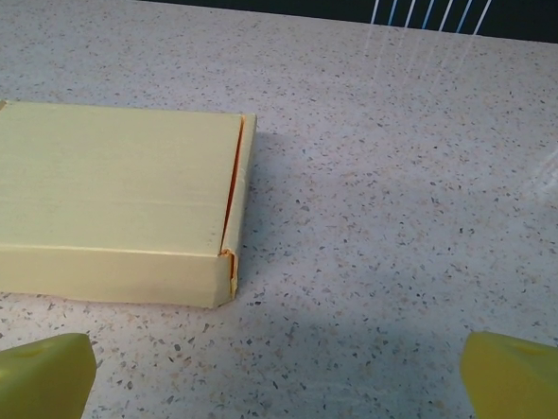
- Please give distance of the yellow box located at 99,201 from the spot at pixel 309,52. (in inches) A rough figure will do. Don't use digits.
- Ten inches
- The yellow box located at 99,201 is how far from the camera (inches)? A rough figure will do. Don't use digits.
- Seven inches
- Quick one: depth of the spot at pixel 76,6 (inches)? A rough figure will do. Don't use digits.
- Sixteen inches
